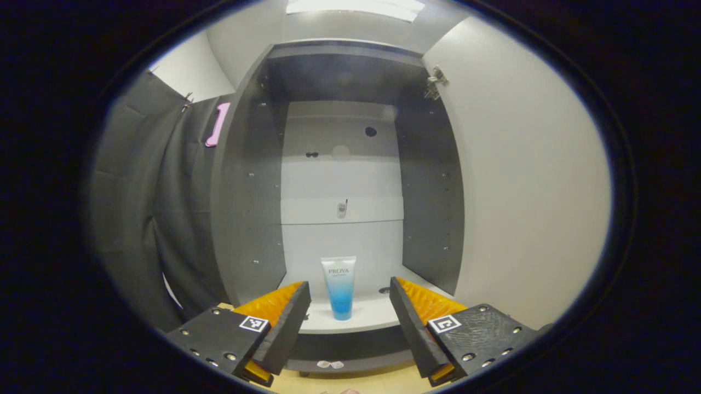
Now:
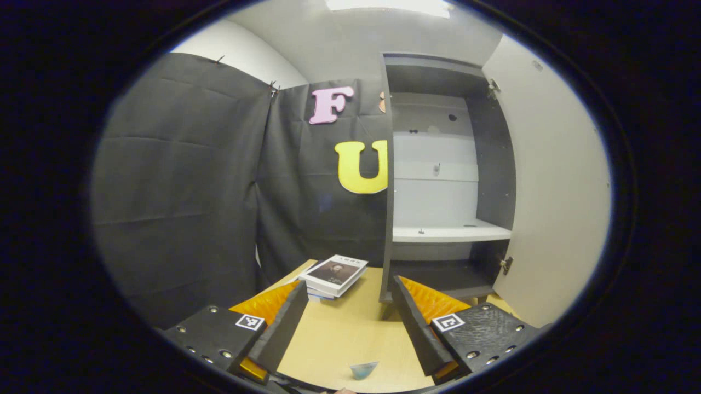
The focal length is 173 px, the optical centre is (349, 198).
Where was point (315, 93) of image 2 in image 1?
[220, 107]
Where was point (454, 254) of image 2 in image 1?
hidden
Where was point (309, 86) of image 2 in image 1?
[218, 98]
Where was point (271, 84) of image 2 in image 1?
[187, 97]
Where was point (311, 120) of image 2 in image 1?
[207, 142]
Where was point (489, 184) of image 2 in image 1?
[420, 226]
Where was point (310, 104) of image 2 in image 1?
[212, 121]
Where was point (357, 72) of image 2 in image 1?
hidden
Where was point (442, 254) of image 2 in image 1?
hidden
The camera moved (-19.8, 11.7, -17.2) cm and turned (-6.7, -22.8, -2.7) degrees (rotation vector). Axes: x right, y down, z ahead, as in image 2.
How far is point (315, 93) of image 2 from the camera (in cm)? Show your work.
Same point in image 1: (220, 107)
Lens distortion: too large to triangulate
Depth ≈ 106.0 cm
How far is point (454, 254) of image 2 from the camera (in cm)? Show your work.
Same point in image 1: hidden, so can't triangulate
Depth ≈ 64.1 cm
